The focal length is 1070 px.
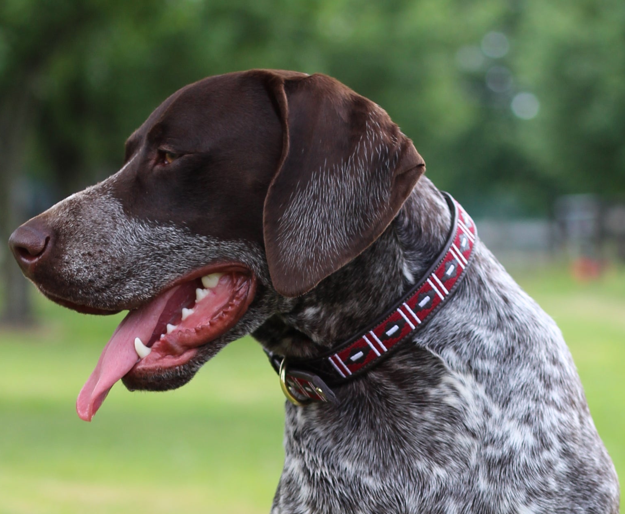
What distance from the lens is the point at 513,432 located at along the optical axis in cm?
282

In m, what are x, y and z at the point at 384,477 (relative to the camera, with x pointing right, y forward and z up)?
(0.19, 2.83, -0.58)

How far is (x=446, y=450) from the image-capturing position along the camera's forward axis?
283cm

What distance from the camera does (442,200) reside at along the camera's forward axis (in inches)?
121

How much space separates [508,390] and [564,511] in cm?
34

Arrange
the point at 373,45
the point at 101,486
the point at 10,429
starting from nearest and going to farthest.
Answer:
the point at 101,486 → the point at 10,429 → the point at 373,45

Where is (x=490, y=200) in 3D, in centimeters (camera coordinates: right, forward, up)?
(955, 5729, 301)

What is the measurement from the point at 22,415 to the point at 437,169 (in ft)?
123

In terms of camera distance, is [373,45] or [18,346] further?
[373,45]

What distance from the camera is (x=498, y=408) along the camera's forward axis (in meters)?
2.85

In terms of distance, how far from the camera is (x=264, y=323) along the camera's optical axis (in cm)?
311

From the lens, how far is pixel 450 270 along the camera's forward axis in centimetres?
291

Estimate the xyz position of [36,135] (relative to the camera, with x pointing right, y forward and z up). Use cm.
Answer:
(-657, 2545, 290)

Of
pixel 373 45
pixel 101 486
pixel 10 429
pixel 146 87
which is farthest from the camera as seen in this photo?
pixel 373 45

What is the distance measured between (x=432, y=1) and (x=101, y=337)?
13894 mm

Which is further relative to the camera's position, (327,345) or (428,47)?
(428,47)

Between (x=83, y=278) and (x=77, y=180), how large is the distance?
23709 mm

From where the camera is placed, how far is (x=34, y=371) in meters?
15.3

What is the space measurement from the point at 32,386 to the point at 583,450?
38.0 feet

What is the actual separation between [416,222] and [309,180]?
0.36 metres

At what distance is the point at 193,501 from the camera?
7384 mm

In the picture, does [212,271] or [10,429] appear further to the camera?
[10,429]

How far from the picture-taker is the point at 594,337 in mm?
17709
